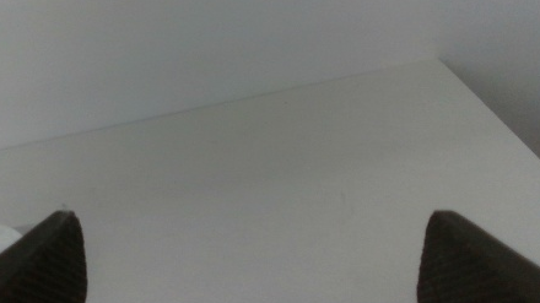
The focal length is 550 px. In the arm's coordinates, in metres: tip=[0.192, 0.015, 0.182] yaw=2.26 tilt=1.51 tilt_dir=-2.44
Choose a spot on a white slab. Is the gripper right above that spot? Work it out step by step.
White slab: at (254, 203)
Spot straight below the gripper: below the image
Offset right in the image: about -0.018 m
Offset up in the image: about 0.288 m
Image right, in the arm's axes = (cos(yaw), sin(yaw)) = (cos(2.26), sin(2.26)) = (-0.636, 0.772)
Image up, in the arm's axes = (-sin(yaw), cos(yaw)) = (-0.772, -0.636)
Move = offset right * image right + offset up * image up = -0.018 * (-0.636, 0.772) + 0.288 * (-0.772, -0.636) = (-0.211, -0.197) m
Goal = tip + move = (0.192, 0.015) + (-0.211, -0.197) = (-0.019, -0.182) m
Length of the move = sqrt((-0.211)^2 + (-0.197)^2) = 0.289 m
Lined up (within 0.02 m)? 0.289 >= 0.02, so no
